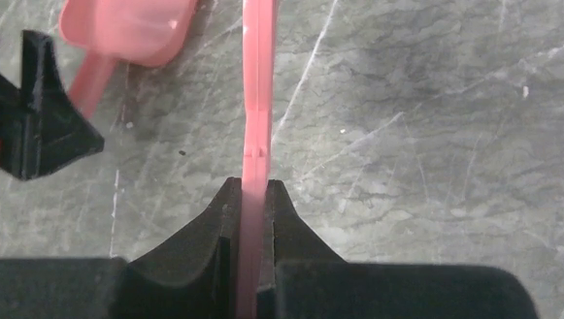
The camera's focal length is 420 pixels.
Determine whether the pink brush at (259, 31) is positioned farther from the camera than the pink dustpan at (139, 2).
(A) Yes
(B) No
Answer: (B)
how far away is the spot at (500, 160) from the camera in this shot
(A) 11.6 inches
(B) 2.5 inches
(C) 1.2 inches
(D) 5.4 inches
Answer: (A)
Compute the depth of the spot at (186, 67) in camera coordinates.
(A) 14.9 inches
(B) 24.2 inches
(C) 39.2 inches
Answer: (A)
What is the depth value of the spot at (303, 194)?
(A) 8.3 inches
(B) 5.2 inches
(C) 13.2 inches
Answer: (C)
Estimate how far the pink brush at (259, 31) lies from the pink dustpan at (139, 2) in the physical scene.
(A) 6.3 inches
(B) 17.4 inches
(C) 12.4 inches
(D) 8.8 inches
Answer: (C)
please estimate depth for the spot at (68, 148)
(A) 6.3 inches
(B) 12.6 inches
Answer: (B)
